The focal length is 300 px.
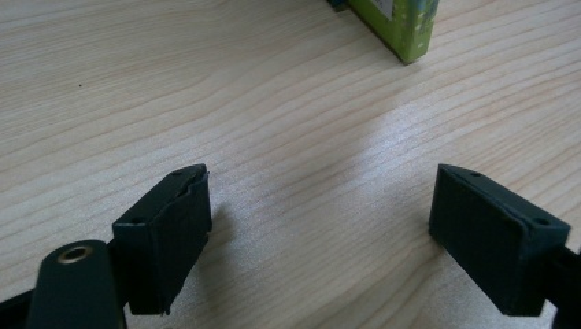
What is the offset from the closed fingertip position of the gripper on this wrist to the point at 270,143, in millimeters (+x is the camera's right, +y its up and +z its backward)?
(-18, 16, -6)

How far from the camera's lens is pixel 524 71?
0.136 meters

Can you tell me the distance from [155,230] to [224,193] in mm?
48

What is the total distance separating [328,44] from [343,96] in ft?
0.114

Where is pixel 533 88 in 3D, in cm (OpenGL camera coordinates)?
(10.8, 3.4, -13.1)

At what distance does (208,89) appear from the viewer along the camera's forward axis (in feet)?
0.441

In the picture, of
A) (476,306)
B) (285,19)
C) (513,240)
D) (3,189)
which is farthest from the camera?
(285,19)

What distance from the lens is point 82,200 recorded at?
109 mm

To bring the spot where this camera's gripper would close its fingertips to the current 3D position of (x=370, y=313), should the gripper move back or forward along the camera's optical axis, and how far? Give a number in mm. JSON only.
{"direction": "back", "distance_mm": 22}

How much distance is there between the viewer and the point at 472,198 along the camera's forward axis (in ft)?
0.235

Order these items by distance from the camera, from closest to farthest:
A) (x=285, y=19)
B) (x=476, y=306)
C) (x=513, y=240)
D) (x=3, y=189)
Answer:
(x=513, y=240)
(x=476, y=306)
(x=3, y=189)
(x=285, y=19)

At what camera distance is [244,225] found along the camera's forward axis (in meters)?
0.104

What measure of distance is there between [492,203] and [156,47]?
0.155m

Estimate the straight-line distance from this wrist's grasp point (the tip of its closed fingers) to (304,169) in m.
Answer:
0.007

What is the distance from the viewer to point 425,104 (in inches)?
5.04

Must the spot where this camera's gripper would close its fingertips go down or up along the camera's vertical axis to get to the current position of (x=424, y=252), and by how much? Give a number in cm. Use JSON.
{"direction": "down", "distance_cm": 2.2}

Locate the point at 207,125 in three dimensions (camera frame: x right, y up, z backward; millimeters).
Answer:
(-35, 17, -125)

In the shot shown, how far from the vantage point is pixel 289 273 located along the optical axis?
0.317 feet

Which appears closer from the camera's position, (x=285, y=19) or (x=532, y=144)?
(x=532, y=144)

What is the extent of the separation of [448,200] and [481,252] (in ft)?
0.052

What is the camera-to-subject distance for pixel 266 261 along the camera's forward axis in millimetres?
99

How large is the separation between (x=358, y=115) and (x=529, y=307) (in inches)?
3.32

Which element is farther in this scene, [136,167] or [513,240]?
[136,167]

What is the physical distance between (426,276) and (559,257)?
0.141 feet

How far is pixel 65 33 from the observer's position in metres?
0.155

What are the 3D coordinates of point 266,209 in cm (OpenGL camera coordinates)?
(-0.9, -1.6, -10.7)

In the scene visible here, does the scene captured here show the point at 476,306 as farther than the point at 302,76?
No
